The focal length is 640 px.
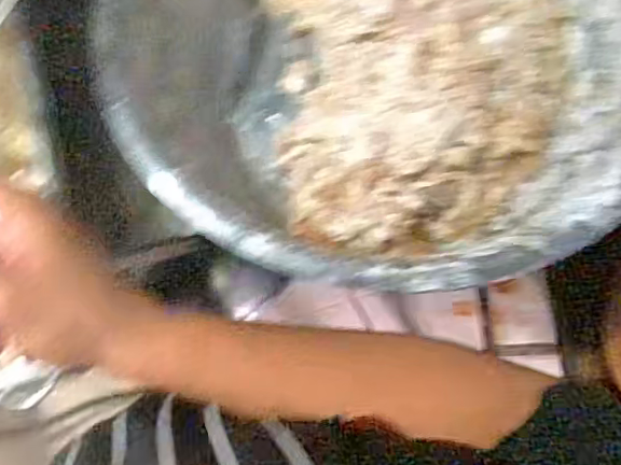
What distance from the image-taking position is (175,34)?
43.9 cm

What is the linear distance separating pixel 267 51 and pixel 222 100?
5.9 centimetres

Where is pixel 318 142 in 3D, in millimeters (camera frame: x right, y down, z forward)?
(5, -61, 433)

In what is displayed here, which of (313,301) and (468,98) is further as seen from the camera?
(468,98)

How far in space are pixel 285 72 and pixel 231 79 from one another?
0.042 m

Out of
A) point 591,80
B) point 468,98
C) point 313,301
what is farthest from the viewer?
point 591,80

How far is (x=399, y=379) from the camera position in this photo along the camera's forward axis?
0.317 metres

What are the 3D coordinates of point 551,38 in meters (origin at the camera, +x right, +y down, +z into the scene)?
(0.174, -0.141, 0.473)

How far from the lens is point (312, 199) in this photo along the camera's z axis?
423mm

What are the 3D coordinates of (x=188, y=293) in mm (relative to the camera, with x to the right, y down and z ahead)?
(-62, 31, 318)

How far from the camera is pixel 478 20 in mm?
431

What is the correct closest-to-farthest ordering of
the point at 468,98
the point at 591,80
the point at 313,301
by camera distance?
the point at 313,301 → the point at 468,98 → the point at 591,80

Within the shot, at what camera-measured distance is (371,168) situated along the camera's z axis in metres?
0.416

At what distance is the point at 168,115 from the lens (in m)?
0.398

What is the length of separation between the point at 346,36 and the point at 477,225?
165 mm

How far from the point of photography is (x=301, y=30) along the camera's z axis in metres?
0.483

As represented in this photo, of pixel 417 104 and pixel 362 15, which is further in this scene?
pixel 362 15

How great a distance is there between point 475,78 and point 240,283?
7.91 inches

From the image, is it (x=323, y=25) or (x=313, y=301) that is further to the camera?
(x=323, y=25)

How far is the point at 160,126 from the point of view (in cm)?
38.2

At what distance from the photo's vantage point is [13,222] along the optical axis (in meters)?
0.278

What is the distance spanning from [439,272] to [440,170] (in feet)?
0.312

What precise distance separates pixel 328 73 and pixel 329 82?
0.038ft
